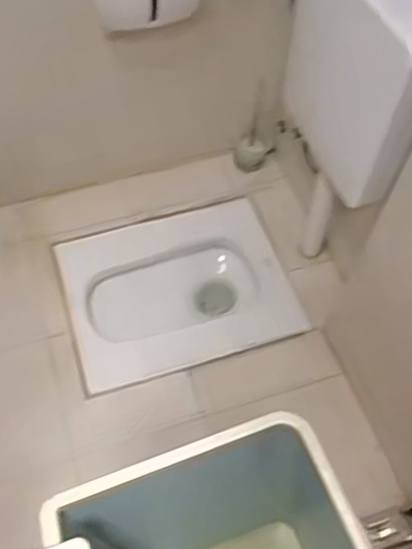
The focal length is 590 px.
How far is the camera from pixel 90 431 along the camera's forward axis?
1329mm

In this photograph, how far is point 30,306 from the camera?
4.838 ft

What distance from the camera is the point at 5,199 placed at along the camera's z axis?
1.58 meters

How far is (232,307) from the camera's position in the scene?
1650 mm

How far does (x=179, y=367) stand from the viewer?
4.726 feet

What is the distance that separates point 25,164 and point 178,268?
52.0 centimetres

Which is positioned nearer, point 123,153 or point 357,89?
point 357,89

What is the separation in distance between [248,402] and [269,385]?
6.3 centimetres

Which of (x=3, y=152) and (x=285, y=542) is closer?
(x=285, y=542)

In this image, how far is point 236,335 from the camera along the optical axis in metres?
1.50

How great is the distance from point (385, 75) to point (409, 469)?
0.83m

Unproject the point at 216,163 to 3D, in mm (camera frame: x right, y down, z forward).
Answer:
(29, -307, 1609)

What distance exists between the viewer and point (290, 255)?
5.314ft

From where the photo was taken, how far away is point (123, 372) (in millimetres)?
1411

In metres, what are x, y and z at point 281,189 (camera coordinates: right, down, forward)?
(0.211, -0.242, 1.664)

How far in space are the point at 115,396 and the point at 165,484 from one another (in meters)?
0.64

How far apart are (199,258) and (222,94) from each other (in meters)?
0.45

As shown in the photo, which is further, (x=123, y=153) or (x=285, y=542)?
(x=123, y=153)

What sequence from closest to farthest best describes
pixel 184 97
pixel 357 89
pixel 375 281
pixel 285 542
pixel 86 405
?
pixel 285 542 → pixel 357 89 → pixel 375 281 → pixel 86 405 → pixel 184 97

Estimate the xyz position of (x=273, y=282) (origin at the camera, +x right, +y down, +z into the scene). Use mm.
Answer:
(180, 19, 1589)

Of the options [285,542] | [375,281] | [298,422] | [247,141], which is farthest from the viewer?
[247,141]

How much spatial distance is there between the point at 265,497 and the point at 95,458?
0.65 m

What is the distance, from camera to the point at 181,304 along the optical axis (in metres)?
1.75
